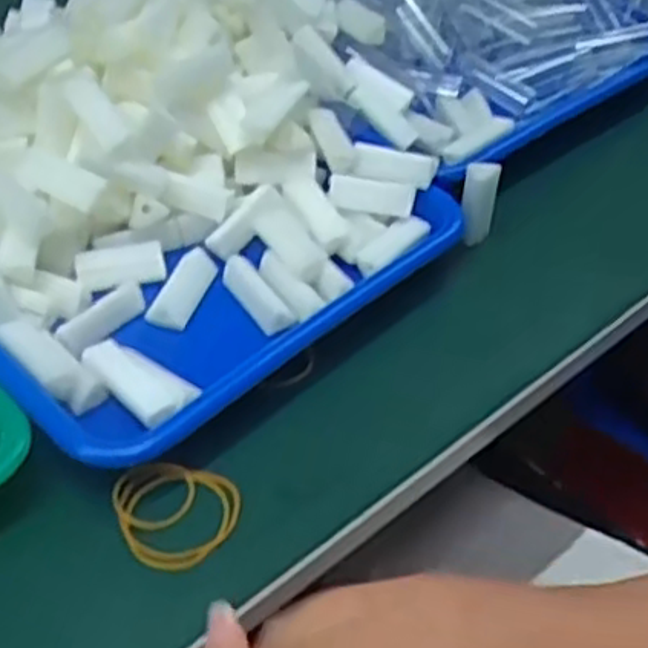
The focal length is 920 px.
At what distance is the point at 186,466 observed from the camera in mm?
404

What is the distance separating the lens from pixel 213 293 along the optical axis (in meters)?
0.480

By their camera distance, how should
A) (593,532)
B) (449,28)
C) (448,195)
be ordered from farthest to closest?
(449,28) → (593,532) → (448,195)

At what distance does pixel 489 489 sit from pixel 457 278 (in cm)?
15.8

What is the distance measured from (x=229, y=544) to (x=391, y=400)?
0.127m

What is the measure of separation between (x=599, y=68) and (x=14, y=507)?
0.452 meters

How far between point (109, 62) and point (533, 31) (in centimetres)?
27.9

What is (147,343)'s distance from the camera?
1.468ft

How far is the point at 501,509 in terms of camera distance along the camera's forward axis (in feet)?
1.919

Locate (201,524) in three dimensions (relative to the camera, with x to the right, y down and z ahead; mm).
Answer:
(-52, 85, 388)

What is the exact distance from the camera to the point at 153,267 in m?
0.481

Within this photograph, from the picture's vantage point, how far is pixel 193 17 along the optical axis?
51.7 cm

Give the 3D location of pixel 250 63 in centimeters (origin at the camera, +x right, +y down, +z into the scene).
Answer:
(-4.2, -14.9, 53.0)

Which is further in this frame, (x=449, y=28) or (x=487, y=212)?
(x=449, y=28)

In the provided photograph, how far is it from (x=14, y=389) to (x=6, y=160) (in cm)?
13.5

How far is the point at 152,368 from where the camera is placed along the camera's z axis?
428mm

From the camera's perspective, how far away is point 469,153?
0.546 metres

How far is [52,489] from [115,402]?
49 millimetres

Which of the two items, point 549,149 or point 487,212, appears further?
point 549,149

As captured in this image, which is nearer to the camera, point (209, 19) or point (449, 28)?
point (209, 19)

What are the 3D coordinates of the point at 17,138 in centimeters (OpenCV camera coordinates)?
(-16.0, -9.6, 48.1)

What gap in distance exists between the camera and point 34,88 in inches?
18.73

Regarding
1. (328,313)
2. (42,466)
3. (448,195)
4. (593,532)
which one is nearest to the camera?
(42,466)
